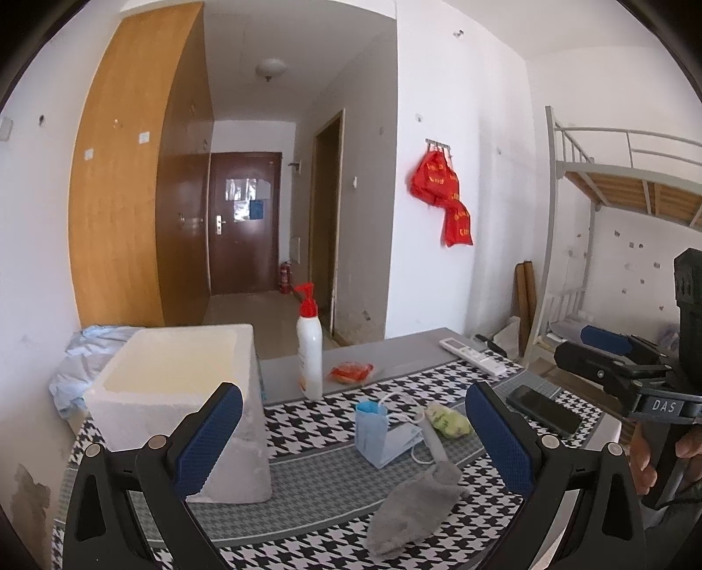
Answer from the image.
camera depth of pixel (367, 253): 1.76 meters
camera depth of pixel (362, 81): 1.52 meters
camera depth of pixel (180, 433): 0.07 meters
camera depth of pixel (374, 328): 1.77 meters
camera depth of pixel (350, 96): 1.72 meters
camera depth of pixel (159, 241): 1.12 meters
